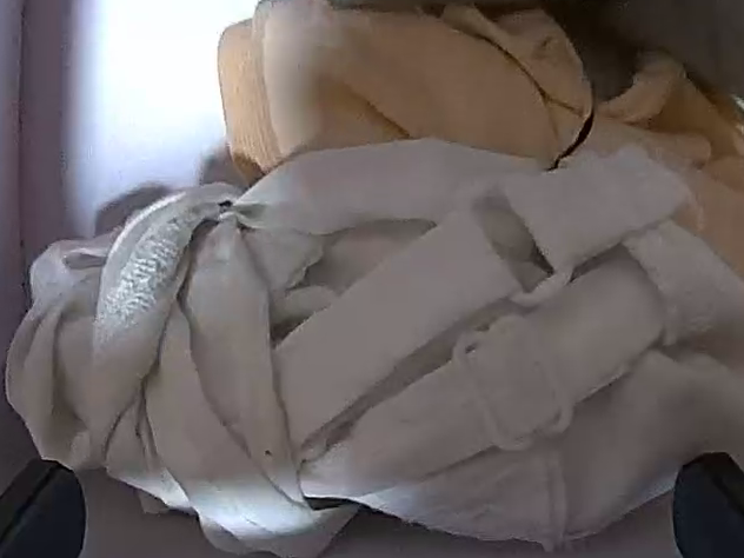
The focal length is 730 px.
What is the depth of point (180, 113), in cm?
16.1
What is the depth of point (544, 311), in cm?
9.6
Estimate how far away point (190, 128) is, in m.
0.161
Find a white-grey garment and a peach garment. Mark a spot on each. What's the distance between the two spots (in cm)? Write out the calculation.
White-grey garment: at (459, 340), depth ≈ 9.7 cm
Peach garment: at (309, 74), depth ≈ 12.0 cm
Gap across the image ≈ 4.8 cm
Depth gap = 12.0 - 9.7 = 2.3 cm
Distance = sqrt(gap across the image^2 + depth gap^2) = sqrt(4.8^2 + 2.3^2) = 5.3 cm
